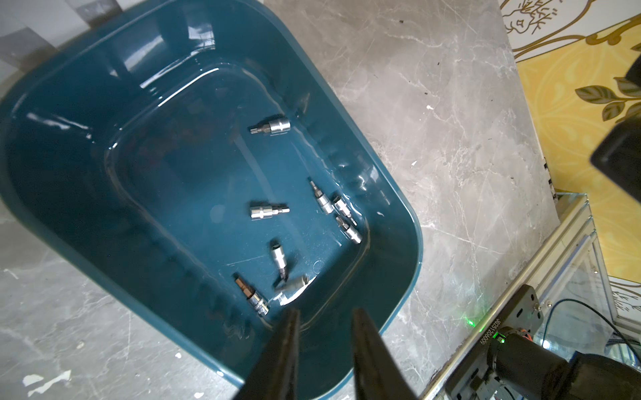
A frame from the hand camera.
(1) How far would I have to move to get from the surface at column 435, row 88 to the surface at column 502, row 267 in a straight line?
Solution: 267 mm
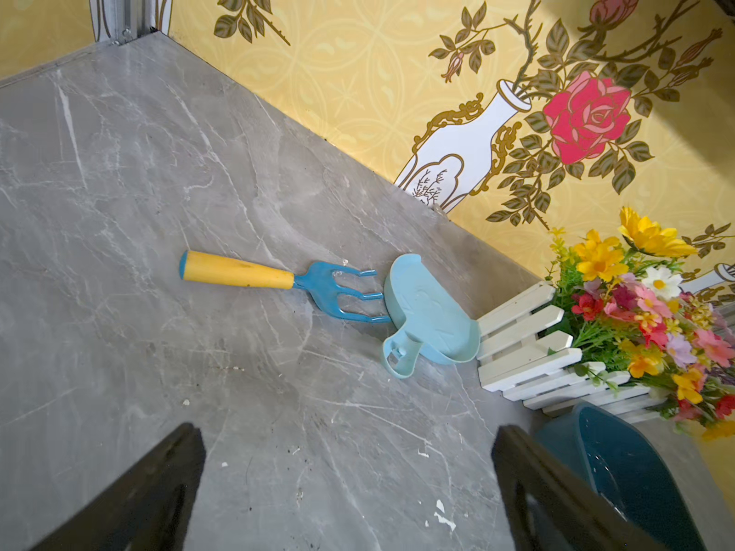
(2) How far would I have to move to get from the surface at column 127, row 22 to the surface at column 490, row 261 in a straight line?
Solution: 683 mm
